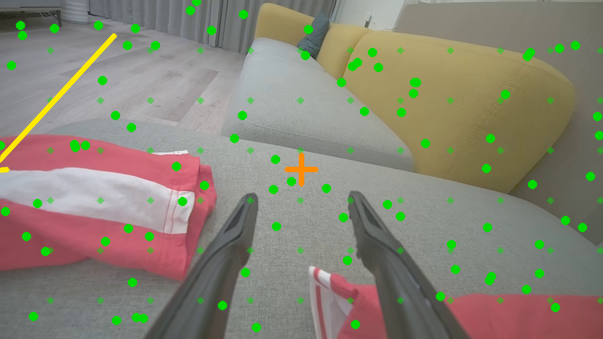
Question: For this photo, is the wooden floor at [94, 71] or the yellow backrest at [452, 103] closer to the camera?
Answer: The yellow backrest.

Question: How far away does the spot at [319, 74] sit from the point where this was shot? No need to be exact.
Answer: 1311 millimeters.

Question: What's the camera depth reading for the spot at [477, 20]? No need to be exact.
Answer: 982 millimeters.

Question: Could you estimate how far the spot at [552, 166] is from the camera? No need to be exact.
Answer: 652 millimeters.

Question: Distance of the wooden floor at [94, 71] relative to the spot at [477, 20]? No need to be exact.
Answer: 2100 millimeters.

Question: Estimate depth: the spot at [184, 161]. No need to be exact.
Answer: 210 millimeters.

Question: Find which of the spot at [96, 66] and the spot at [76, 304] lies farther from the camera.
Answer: The spot at [96, 66].

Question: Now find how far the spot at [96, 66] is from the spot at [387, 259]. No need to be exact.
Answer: 2077 millimeters.

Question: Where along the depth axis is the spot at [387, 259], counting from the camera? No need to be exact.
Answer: 71 millimeters.

